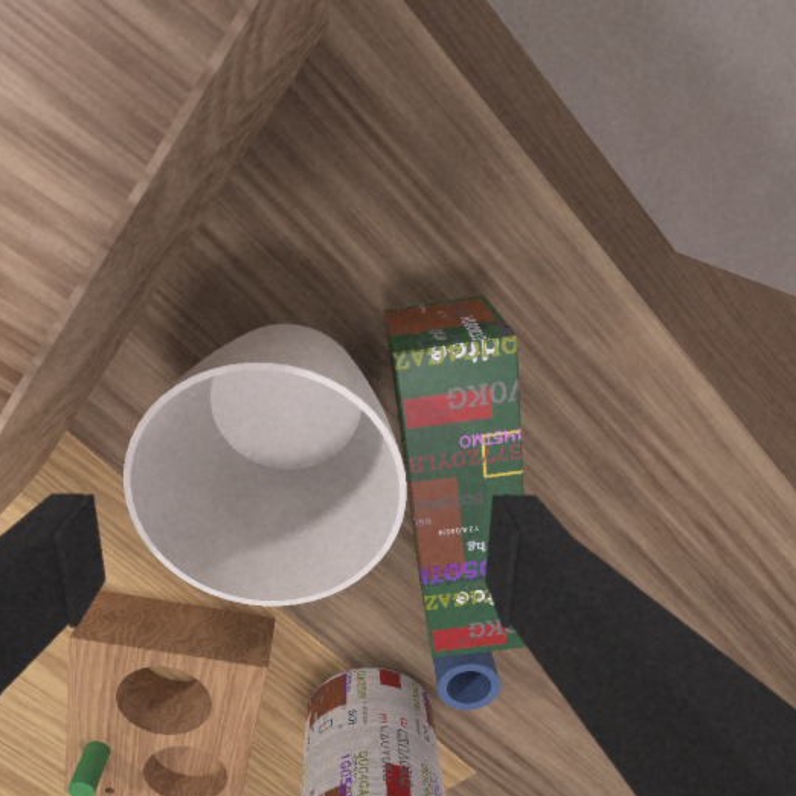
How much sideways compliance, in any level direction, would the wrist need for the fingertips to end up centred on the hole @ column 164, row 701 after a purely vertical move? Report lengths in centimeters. 20.8cm
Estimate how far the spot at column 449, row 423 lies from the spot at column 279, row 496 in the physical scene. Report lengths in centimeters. 9.2cm
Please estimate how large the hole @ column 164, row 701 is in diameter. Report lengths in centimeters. 4.9cm
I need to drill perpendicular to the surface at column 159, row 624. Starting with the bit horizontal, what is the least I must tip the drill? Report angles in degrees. 0°
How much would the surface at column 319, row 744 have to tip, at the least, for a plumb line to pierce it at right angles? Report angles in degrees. 90°
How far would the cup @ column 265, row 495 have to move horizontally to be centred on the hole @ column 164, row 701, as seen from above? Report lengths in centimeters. 16.9cm
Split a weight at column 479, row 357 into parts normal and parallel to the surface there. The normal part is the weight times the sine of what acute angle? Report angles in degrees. 90°
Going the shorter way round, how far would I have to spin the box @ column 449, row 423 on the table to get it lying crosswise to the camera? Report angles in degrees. 83°
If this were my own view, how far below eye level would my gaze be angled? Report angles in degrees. 67°
